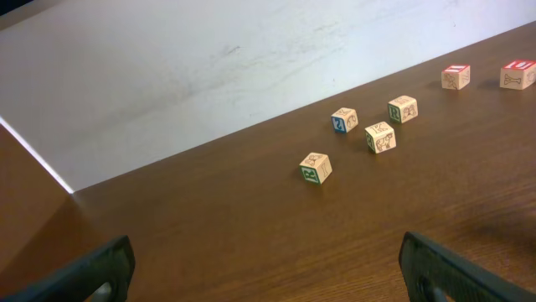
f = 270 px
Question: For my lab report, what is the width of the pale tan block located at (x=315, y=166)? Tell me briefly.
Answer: Maybe 5 centimetres.

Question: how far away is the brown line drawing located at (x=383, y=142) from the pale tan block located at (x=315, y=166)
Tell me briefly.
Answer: I get 11 centimetres.

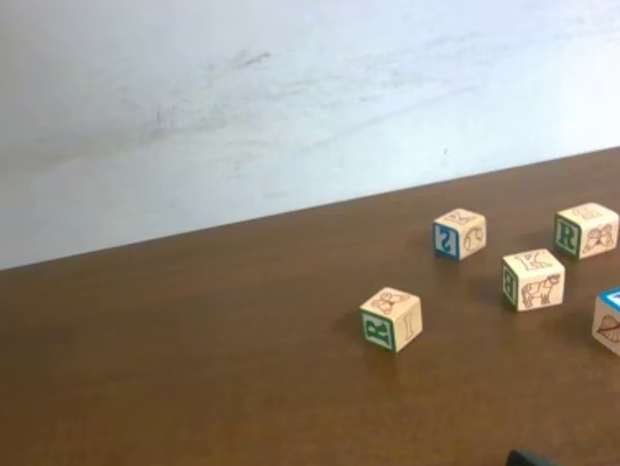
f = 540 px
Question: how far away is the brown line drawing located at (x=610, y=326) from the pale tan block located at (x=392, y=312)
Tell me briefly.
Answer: I get 13 centimetres.

